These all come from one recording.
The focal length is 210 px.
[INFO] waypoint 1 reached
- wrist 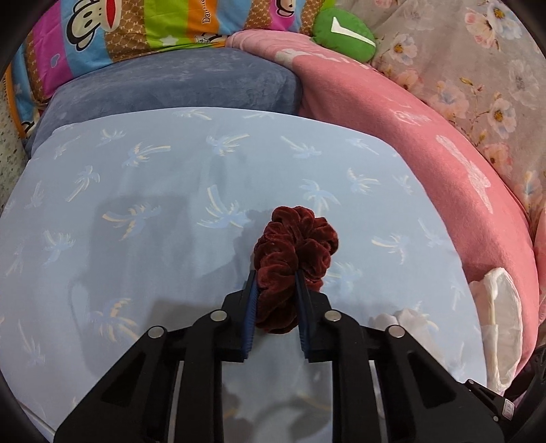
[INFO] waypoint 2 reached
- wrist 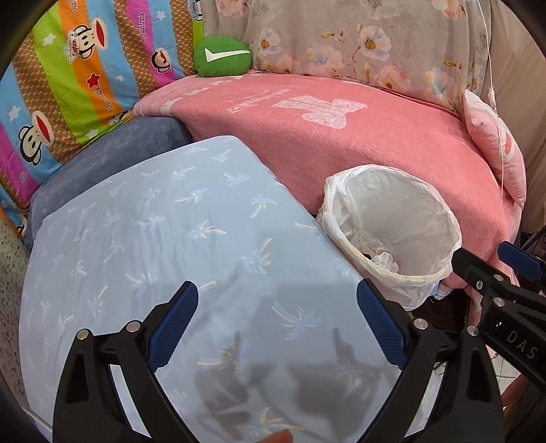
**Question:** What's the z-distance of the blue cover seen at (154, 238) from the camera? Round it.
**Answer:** The range from the camera to the blue cover seen at (154, 238) is 27 cm.

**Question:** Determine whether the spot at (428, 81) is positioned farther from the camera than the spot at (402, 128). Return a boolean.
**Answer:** True

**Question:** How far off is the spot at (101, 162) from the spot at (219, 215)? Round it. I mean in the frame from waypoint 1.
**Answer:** The Euclidean distance from the spot at (219, 215) to the spot at (101, 162) measures 16 cm.

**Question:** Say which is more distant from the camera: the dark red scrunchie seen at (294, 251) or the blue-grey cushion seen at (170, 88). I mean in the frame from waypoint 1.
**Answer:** Of the dark red scrunchie seen at (294, 251) and the blue-grey cushion seen at (170, 88), the one with the larger depth is the blue-grey cushion.

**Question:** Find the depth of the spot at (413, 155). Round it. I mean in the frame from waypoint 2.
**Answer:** Measured from the camera, the spot at (413, 155) is 36 cm away.

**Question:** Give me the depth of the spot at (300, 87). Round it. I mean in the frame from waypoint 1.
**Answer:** The camera is separated from the spot at (300, 87) by 51 cm.

